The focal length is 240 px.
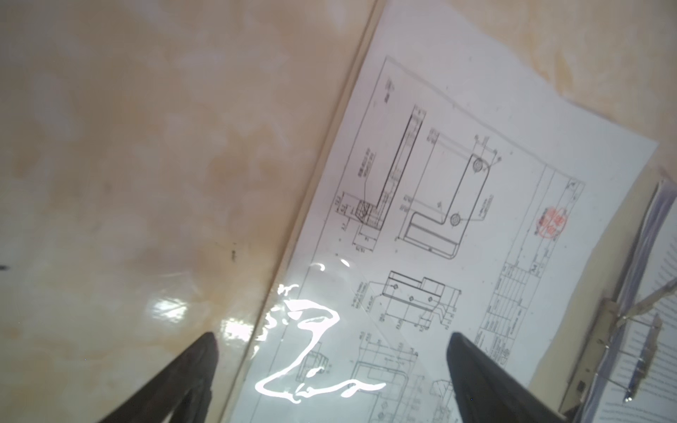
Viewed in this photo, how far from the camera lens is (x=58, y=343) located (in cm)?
11.0

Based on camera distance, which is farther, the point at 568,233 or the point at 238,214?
the point at 568,233

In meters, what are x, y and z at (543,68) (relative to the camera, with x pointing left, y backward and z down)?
(-0.144, -0.160, -0.090)

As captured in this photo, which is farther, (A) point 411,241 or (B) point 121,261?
(A) point 411,241

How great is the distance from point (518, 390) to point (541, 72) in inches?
7.39

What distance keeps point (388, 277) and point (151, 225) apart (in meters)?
0.13

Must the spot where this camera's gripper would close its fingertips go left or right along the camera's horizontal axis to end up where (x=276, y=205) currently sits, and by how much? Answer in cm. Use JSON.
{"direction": "left", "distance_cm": 2.8}

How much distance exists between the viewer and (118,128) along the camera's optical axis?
10.6 centimetres

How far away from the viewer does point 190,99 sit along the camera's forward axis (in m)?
0.11

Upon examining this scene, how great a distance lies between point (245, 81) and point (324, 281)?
0.350 feet

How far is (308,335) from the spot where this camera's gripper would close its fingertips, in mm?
50

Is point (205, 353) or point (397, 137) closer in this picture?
point (205, 353)

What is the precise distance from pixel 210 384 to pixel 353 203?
0.10 meters

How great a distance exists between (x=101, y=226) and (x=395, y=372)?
18.2 centimetres

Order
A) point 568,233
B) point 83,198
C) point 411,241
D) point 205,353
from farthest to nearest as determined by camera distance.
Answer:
point 568,233 → point 411,241 → point 83,198 → point 205,353

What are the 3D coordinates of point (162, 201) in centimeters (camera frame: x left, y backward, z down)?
(8.0, -11.3, -0.4)

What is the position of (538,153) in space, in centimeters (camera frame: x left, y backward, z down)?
(-14.4, -16.4, -3.7)

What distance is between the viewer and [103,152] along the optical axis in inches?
4.17

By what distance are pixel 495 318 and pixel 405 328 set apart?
0.242ft

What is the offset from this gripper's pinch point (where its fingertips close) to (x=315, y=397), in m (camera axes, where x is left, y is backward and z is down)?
(0.008, -0.051, 0.056)

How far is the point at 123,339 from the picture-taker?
0.379 ft

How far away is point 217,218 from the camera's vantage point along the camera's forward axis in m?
0.12

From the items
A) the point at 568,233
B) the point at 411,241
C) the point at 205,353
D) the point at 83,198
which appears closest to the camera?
the point at 205,353

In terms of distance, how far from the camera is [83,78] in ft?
0.33

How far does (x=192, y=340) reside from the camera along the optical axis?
0.405ft

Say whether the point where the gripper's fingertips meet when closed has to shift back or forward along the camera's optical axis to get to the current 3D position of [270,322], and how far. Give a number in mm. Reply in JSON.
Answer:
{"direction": "forward", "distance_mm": 39}

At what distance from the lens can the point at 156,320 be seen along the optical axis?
0.12 meters
